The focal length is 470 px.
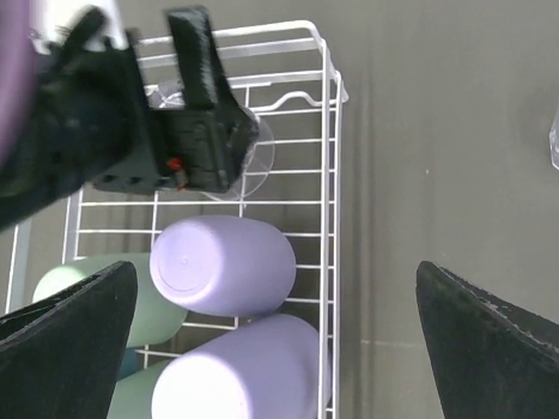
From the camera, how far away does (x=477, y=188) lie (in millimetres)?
381

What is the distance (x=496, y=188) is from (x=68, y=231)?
1.259 ft

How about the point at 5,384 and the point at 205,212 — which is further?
the point at 205,212

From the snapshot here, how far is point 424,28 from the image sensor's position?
0.416m

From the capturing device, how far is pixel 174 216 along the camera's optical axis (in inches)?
18.45

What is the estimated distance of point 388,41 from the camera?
42.5 centimetres

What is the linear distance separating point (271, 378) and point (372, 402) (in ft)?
0.509

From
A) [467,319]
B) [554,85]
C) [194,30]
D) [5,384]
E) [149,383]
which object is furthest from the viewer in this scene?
[554,85]

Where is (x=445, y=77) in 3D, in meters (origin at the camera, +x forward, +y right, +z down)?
(0.403, 0.145, -0.115)

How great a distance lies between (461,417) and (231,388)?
151 mm

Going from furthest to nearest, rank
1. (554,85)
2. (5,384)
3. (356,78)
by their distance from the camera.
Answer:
(356,78), (554,85), (5,384)

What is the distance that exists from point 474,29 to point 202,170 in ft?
0.930

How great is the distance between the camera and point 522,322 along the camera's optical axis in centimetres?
9.5

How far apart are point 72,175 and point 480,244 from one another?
30.4 centimetres

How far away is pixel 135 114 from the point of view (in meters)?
0.249

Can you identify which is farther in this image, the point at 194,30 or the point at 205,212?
the point at 205,212

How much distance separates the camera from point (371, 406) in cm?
38.1

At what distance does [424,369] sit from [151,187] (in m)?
0.257

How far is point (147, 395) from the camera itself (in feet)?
1.072

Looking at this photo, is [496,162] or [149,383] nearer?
[149,383]

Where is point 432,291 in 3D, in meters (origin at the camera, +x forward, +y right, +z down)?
(0.133, 0.044, 0.023)

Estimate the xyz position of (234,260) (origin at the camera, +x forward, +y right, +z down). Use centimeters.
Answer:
(28.9, -2.8, 3.1)

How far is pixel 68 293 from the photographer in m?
0.112
